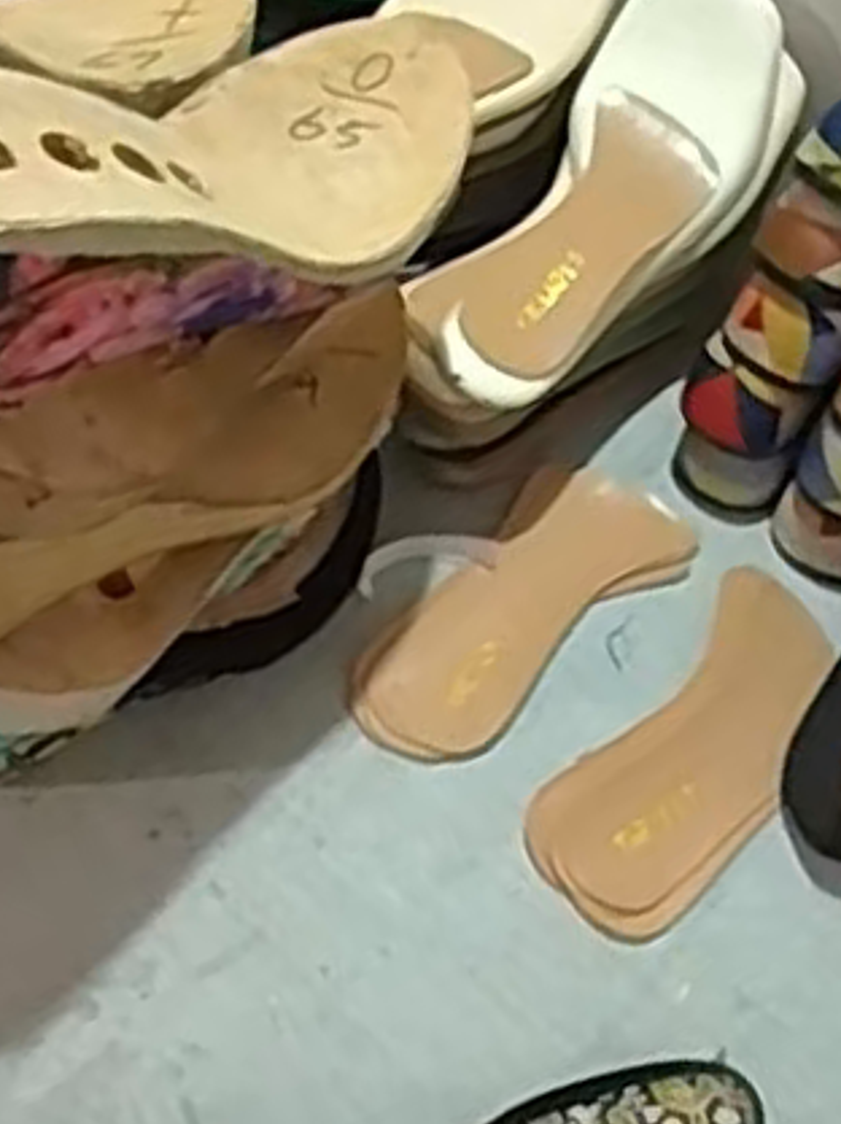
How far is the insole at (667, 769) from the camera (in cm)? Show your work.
Edges: (811, 611), (564, 899)
True size ≈ 15.1 cm
Size in pixels = √((811 - 564)² + (899 - 611)²) = 379 px
Focal length ≈ 1650 px
Distance from the camera = focal length · true size / size in pixels = 1650 · 15.1 / 379 = 65.7 cm
